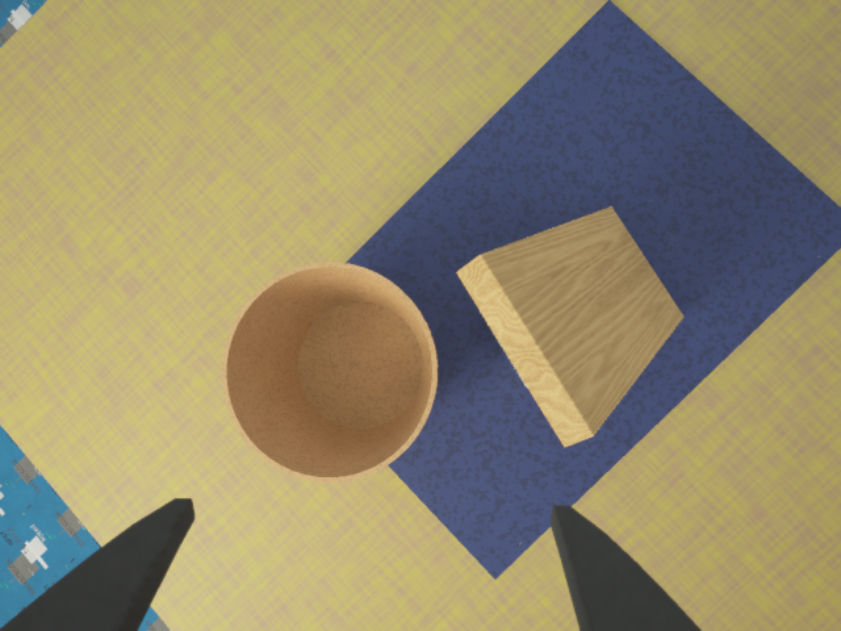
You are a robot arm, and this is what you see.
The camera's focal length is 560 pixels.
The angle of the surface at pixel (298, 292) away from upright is 7 degrees.
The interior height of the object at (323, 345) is 0.108 m.
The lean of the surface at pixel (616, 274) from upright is 35 degrees.
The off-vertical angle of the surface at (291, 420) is 10 degrees.
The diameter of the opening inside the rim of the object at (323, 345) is 0.141 m.
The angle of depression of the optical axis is 84 degrees.
